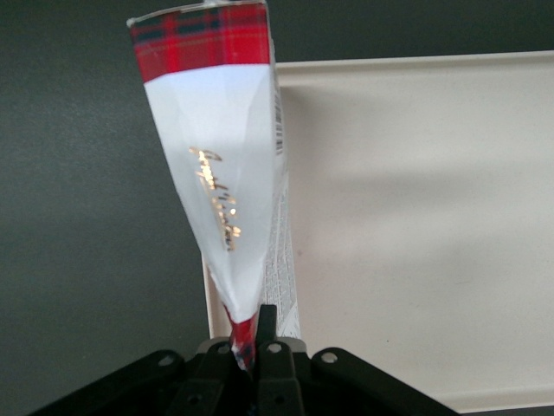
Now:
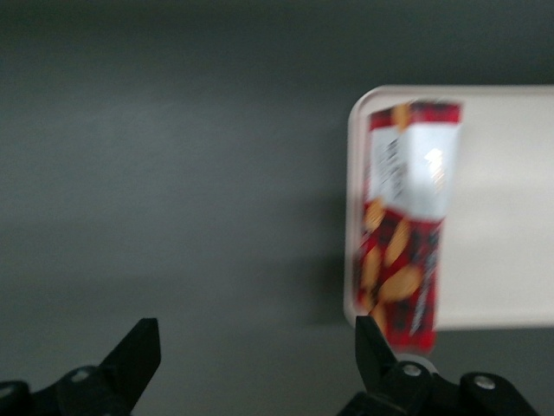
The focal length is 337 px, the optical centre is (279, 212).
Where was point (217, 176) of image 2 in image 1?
[1, 218]
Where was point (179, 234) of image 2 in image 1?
out of view
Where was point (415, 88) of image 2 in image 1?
[294, 67]
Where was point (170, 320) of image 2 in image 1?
out of view
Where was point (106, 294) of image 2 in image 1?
out of view
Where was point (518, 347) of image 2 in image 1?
out of view
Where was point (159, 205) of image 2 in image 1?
out of view
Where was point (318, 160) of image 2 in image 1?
[156, 186]
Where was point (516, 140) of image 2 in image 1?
[459, 140]
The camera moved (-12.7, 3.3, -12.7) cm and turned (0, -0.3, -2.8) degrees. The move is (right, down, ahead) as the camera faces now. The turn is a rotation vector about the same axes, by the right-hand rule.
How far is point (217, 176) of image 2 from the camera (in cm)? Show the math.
In image 1: (1, 218)
Lens distortion: small
Corrected for the turn = (1, 218) rotated by (0, 0.3, 2.8) degrees = (4, 204)
Shift in x = 4 - 217 = -213 px
Pixels from centre = 4 - 279 = -275 px
Depth = (focal length · move right - pixels from centre · move ahead) / shift = (337 · (-12.7) - (-275) · (-12.7)) / (-213) = (-4279.9 - 3492.5) / (-213) = -7772.4 / (-213) = 36.5 cm
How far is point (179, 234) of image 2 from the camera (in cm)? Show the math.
In image 1: out of view, so can't triangulate
Depth ≈ 37.1 cm
